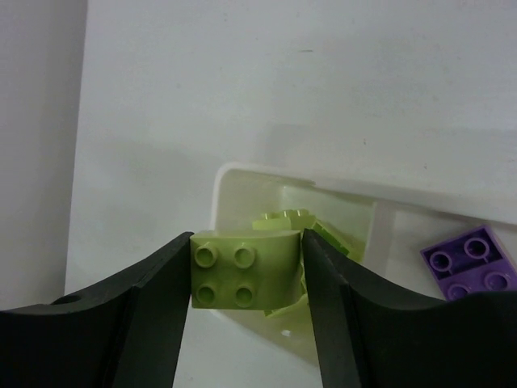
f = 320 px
Query: Does the purple brick at x=469, y=263 sit right of your fingertips?
A: No
B: Yes
Result: B: Yes
Query: In the camera view, which horizontal direction from the white three-part tray at x=399, y=221 is the gripper in?
A: left
B: right
Result: A: left
Query: From the camera's view, to reach the green brick at x=245, y=270, which way must the purple brick at x=469, y=263 travel horizontally?
A: right
B: left
Result: B: left
